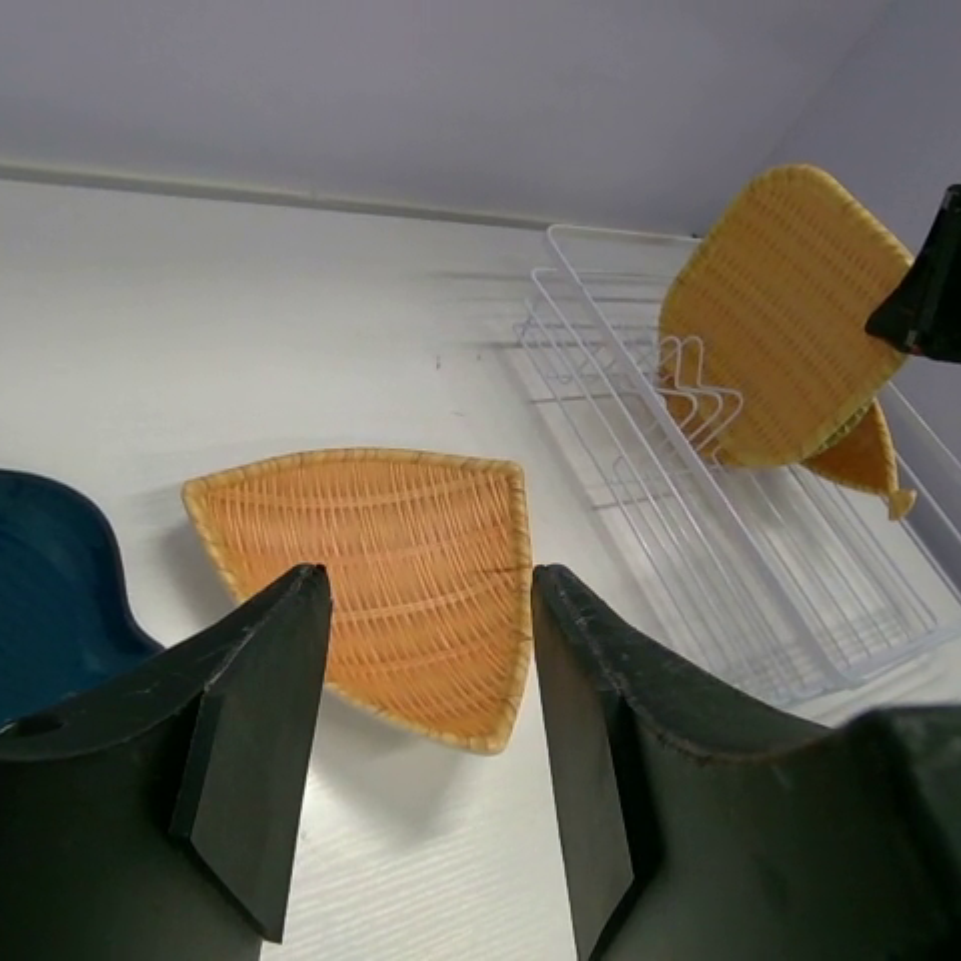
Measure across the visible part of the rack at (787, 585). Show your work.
Physical span ≈ 49.2 cm
Edges: (547, 239), (904, 661)
Span in the image = sqrt((904 - 547)^2 + (661 - 239)^2) = 553 px
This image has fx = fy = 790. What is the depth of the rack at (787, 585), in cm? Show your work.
Distance = focal length * physical span / span in the image = 790 * 49.2 / 553 = 70.3 cm
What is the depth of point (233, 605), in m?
0.439
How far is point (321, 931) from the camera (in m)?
0.362
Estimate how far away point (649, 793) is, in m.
0.062
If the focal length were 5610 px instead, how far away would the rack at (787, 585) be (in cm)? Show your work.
Distance = focal length * physical span / span in the image = 5610 * 49.2 / 553 = 499.1 cm
